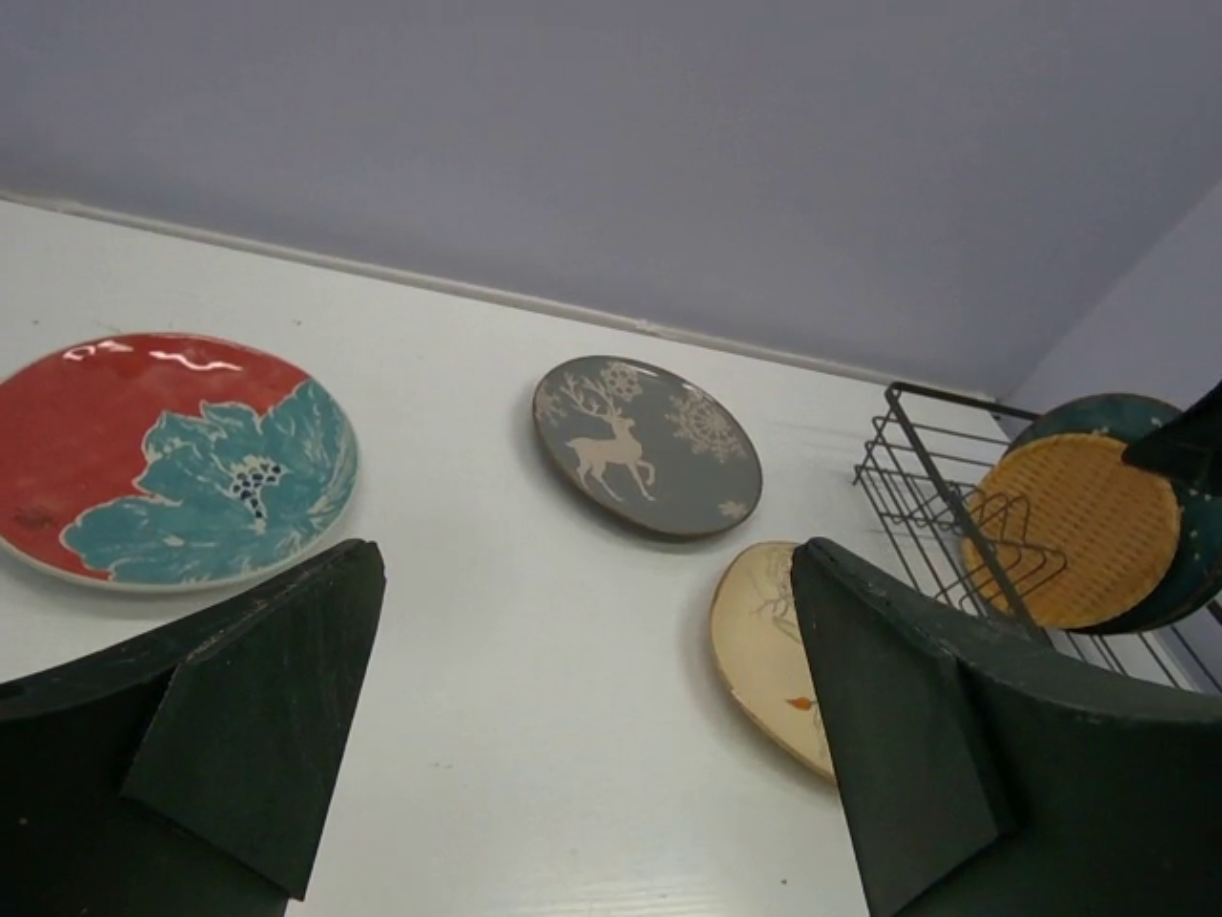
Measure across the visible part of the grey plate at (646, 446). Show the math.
Actual span ≈ 21.1 cm
Opposite edges: (540, 384), (755, 507)
Span in pixels = √((755 − 540)² + (507 − 384)²) = 248 px
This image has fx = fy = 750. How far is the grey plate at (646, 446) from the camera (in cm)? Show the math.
Depth = focal length × actual span ÷ span in pixels = 750 × 21.1 ÷ 248 = 63.8 cm
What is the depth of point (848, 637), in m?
0.12
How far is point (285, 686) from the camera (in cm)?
10.7
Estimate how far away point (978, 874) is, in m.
0.08
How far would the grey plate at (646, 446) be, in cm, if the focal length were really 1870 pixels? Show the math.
Depth = focal length × actual span ÷ span in pixels = 1870 × 21.1 ÷ 248 = 159.1 cm
